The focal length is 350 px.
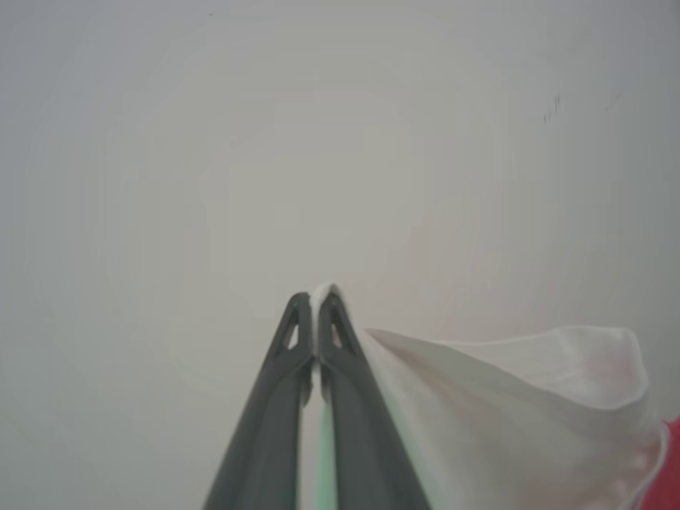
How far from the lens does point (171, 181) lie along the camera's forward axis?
36.1cm

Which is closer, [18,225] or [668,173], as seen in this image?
[18,225]

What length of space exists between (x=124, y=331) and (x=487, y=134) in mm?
466

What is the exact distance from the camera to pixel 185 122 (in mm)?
368

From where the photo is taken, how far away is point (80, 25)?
36.5 centimetres

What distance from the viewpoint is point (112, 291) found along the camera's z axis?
1.114 feet

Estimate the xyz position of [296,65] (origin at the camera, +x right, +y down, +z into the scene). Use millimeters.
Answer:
(-52, -224, 399)

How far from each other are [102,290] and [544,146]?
1.751ft

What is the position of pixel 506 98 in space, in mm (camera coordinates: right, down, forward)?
(206, -194, 433)

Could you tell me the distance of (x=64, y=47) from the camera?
36.1 centimetres

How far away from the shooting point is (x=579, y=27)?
454mm

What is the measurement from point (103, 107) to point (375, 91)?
315 millimetres

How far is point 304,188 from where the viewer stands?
0.384 meters

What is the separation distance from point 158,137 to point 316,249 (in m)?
0.214

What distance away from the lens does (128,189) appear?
0.356 meters

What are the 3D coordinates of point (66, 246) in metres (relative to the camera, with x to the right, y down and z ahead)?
(-0.289, -0.009, 0.344)

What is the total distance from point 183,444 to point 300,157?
1.161 feet

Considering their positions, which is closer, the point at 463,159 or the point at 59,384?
the point at 59,384

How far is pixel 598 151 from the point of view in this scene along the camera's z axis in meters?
0.444

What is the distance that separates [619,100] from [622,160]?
7.8cm
